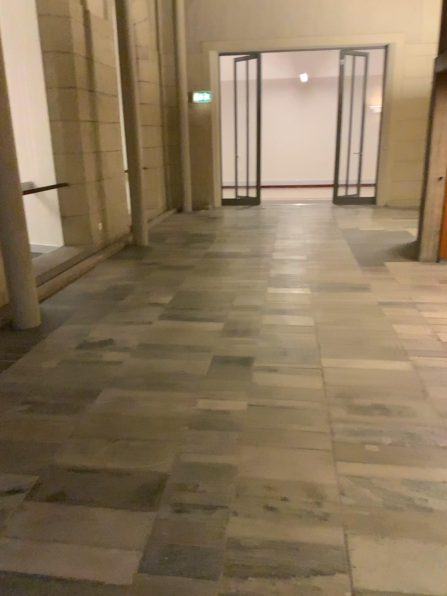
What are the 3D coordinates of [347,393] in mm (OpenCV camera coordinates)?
(751, 616, 2988)

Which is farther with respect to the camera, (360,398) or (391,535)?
(360,398)

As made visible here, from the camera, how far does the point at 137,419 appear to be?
8.95ft

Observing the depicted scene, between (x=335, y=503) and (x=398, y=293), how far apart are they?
10.3 feet

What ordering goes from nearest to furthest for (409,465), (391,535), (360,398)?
(391,535) → (409,465) → (360,398)

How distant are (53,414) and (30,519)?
822 millimetres

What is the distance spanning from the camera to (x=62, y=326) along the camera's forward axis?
409 centimetres

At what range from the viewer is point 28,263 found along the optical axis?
4105 millimetres

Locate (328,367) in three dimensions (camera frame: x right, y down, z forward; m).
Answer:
(0.71, 0.51, 3.32)

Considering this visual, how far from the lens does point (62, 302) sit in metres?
4.67

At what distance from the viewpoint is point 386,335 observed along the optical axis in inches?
152

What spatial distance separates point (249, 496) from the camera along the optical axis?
2.13 meters

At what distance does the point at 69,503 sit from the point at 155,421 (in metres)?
0.70

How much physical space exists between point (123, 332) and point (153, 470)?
5.80ft

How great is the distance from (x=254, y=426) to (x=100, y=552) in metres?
1.06

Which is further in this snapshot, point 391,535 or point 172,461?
point 172,461

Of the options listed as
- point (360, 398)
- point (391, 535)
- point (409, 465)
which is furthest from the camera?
point (360, 398)

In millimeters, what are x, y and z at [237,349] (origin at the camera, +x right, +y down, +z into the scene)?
(109, 422, 3617)

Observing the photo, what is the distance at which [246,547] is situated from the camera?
1.85 metres

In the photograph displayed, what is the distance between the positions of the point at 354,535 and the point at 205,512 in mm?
594

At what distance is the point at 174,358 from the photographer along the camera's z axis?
3.47 meters

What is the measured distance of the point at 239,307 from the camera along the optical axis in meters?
4.49
